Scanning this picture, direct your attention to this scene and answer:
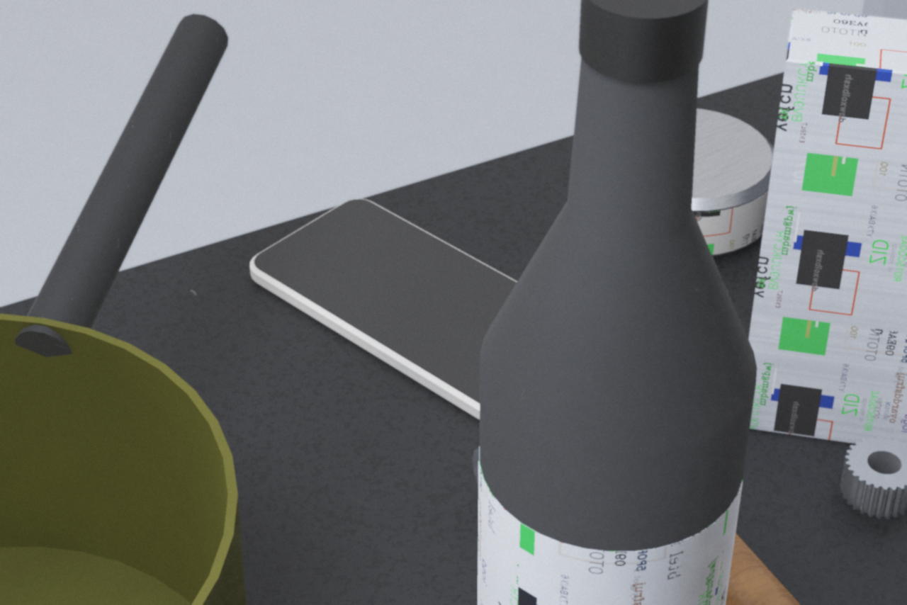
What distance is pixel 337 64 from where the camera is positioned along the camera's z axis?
7.752 ft

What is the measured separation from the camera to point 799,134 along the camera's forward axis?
2.106ft

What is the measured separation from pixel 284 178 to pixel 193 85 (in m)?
1.463

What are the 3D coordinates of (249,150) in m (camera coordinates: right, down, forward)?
(-0.256, -0.190, 2.200)

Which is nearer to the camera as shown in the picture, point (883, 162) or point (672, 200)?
point (672, 200)

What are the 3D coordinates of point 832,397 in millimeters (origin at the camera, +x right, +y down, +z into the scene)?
(154, 39, 714)

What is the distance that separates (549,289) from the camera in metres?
0.453

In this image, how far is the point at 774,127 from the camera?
3.001 feet

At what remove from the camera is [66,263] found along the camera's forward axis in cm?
62.8

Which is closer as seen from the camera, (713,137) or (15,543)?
(15,543)

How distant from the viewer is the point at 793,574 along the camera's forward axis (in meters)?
0.671

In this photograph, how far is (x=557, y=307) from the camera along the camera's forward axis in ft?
1.481

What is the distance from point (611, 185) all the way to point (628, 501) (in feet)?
0.291

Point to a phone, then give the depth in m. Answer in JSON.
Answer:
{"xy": [391, 293], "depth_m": 0.793}

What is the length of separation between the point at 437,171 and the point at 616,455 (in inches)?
67.82

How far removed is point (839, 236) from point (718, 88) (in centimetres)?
168.0

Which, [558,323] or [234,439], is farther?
[234,439]

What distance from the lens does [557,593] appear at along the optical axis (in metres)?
0.492
